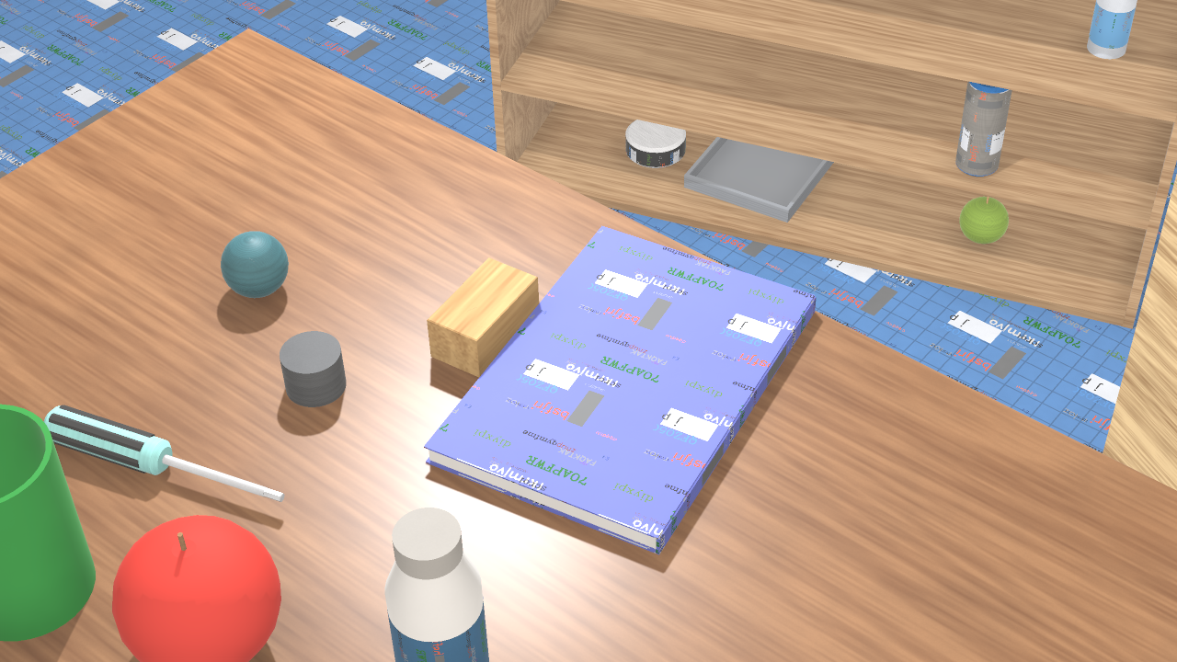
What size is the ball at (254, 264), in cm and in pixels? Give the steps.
Real span ~ 3.9 cm
Edge pixels: (230, 240), (278, 288)
Span in the image = sqrt((278 - 230)**2 + (288 - 240)**2) = 68 px
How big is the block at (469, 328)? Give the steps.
Real span ~ 6.9 cm
Edge pixels: (443, 361), (517, 269)
Span in the image = sqrt((517 - 443)**2 + (361 - 269)**2) = 118 px
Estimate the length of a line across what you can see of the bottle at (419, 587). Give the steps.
Real span ~ 4.2 cm
Edge pixels: (385, 591), (481, 582)
Span in the image = sqrt((481 - 385)**2 + (591 - 582)**2) = 96 px
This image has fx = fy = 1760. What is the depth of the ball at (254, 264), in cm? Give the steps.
Depth = focal length * real span / span in the image = 1760 * 3.9 / 68 = 100.9 cm
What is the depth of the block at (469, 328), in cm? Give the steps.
Depth = focal length * real span / span in the image = 1760 * 6.9 / 118 = 102.9 cm
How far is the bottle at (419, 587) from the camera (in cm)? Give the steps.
Depth = focal length * real span / span in the image = 1760 * 4.2 / 96 = 77.0 cm
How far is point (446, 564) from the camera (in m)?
0.762
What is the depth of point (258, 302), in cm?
105.6
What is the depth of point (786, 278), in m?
2.318
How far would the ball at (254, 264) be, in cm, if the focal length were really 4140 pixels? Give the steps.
Depth = focal length * real span / span in the image = 4140 * 3.9 / 68 = 237.4 cm
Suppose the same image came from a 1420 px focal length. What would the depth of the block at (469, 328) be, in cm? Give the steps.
Depth = focal length * real span / span in the image = 1420 * 6.9 / 118 = 83.0 cm
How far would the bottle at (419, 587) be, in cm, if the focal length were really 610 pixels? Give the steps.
Depth = focal length * real span / span in the image = 610 * 4.2 / 96 = 26.7 cm
